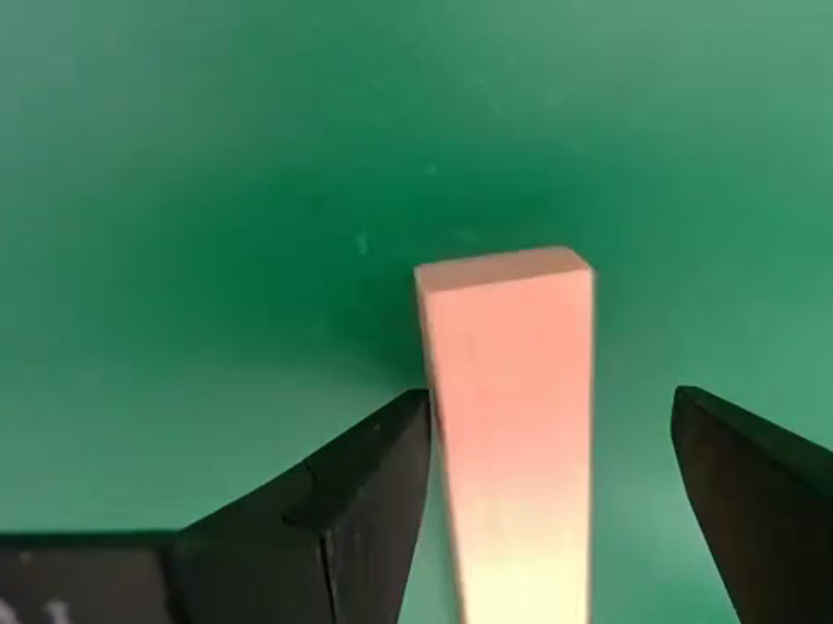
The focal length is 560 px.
required vertical end effector shift to the tan bar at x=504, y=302, wrist frame: Up by 1.1 inches
TCP lateral offset to the tan bar: Left by 0.3 inches
